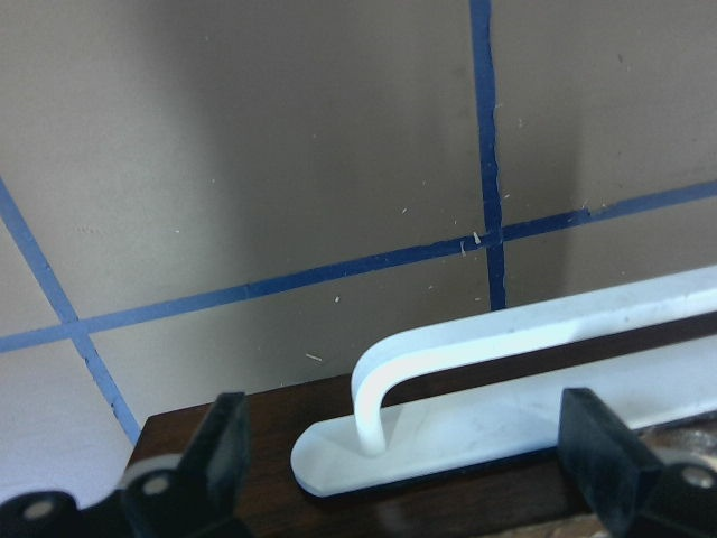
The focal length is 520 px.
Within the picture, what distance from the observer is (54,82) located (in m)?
0.233

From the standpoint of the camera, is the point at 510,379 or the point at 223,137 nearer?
the point at 510,379

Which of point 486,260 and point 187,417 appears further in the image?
point 486,260

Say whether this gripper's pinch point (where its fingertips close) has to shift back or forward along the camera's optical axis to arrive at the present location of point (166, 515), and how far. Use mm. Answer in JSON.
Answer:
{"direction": "back", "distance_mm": 70}

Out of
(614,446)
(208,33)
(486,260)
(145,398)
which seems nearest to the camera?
(614,446)

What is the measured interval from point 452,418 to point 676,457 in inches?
2.59

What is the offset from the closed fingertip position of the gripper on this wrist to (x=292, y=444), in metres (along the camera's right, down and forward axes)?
(-0.037, 0.022, 0.021)

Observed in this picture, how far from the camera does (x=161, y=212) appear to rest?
0.874ft

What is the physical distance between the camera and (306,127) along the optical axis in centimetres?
25.4

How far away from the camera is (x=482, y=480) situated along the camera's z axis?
0.153 meters

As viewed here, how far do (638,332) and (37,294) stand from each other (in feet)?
0.949

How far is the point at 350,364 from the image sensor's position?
32.6 cm

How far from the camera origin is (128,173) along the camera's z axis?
0.255m

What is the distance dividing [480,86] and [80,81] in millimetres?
184

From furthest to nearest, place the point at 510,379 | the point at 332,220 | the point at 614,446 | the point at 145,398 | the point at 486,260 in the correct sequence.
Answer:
the point at 145,398 → the point at 486,260 → the point at 332,220 → the point at 510,379 → the point at 614,446

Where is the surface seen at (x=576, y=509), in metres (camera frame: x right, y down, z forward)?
(0.056, 0.065, 0.140)

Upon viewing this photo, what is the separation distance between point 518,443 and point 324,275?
0.161 meters

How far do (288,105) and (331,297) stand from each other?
109 mm

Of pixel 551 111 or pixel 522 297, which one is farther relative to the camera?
pixel 522 297

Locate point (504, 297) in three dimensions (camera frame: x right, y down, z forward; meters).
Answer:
(0.082, 0.018, 0.314)

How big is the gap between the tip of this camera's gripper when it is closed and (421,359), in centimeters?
1.9

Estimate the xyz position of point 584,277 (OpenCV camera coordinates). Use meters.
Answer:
(0.130, 0.006, 0.314)

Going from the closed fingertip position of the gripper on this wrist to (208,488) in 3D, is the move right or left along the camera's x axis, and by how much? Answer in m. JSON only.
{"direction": "left", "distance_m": 0.045}

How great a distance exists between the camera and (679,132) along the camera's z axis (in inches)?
10.85

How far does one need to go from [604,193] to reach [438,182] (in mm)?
94

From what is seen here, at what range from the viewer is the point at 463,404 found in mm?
171

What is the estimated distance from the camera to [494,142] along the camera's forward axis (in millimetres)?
268
